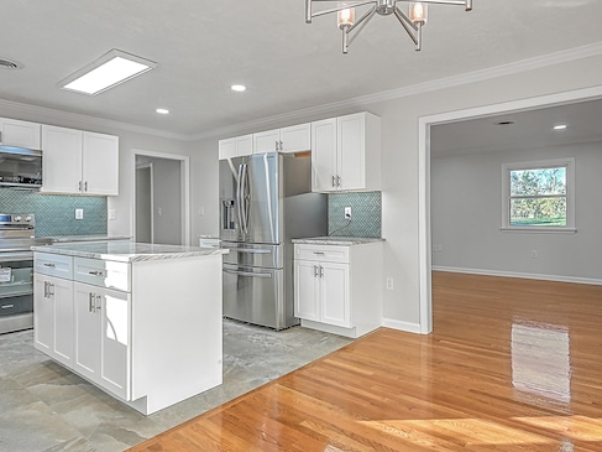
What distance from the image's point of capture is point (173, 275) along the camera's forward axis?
244cm

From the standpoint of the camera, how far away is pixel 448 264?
26.7ft

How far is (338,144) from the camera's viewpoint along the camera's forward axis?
161 inches

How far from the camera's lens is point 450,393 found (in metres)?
2.55

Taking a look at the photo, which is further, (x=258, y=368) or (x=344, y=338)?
(x=344, y=338)

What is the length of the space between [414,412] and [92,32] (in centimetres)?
316

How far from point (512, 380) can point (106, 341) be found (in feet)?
8.65

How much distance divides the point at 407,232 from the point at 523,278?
171 inches

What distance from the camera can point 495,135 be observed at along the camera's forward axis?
20.1 feet

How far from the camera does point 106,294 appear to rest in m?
2.42

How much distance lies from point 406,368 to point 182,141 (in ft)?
15.6

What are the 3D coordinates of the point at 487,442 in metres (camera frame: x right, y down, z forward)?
(0.94, 1.08, 1.98)

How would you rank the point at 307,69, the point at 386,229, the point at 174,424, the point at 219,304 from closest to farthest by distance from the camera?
the point at 174,424
the point at 219,304
the point at 307,69
the point at 386,229

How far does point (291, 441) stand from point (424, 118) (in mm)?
3019

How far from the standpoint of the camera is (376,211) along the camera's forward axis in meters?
4.22

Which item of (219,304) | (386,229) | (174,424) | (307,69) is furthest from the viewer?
(386,229)

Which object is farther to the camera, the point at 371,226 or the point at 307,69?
the point at 371,226

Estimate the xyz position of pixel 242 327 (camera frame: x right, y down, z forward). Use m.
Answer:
(-0.59, 1.04, 4.21)

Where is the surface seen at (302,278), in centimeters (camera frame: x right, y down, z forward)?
(2, 53, 411)

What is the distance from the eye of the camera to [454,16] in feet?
8.14

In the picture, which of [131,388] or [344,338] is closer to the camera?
[131,388]

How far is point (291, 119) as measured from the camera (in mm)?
4982

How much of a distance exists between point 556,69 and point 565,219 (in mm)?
4515
